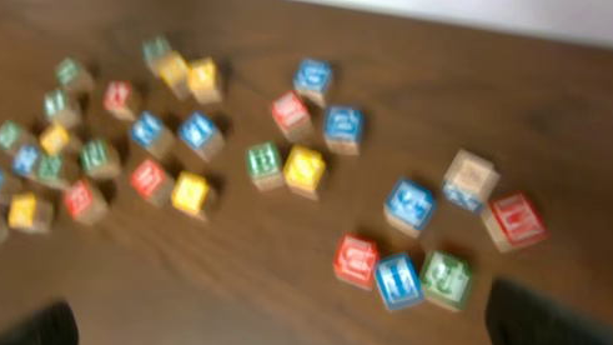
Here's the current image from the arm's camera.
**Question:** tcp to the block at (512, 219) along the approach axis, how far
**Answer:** approximately 204 millimeters

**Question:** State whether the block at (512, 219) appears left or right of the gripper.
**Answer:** right

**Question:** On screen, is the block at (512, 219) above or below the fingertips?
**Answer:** above

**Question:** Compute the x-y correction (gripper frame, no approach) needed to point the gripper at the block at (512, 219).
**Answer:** right: 192 millimeters; down: 94 millimeters

